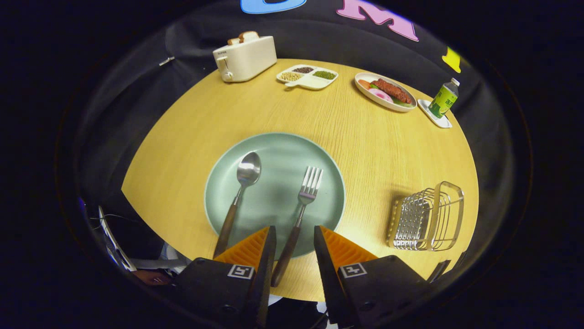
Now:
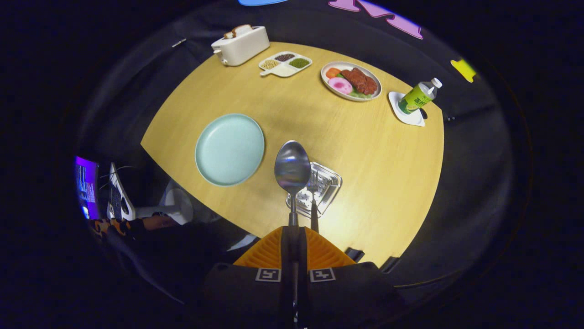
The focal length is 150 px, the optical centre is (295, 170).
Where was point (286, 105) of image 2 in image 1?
[338, 119]
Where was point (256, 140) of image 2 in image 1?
[322, 170]
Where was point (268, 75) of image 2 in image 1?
[294, 87]
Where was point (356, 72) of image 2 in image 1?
[385, 82]
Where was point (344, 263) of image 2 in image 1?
on the gripper
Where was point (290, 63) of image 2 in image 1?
[315, 74]
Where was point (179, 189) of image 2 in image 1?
hidden
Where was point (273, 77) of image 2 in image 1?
[301, 90]
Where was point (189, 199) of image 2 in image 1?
hidden
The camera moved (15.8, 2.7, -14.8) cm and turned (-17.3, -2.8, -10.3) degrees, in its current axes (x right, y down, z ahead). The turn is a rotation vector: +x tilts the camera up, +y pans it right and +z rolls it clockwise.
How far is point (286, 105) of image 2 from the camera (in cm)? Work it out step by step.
Match in image 1: (338, 119)
Lens distortion: too large to triangulate
Estimated depth ≈ 38.5 cm
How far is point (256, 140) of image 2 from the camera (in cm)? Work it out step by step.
Match in image 1: (322, 170)
Lens distortion: small
With the camera's turn undone = (322, 170) rotated by (17.3, 2.8, 10.3) degrees = (335, 129)
Parallax in x = 335 − 256 = 79 px
Pixels from centre = 335 − 295 = 40 px
Depth = (focal length × move right − pixels from centre × move ahead) ÷ parallax = (150 × 15.8 − 40 × (-14.8)) ÷ 79 = (2370 − (-592)) ÷ 79 = 2962 ÷ 79 = 37.5 cm
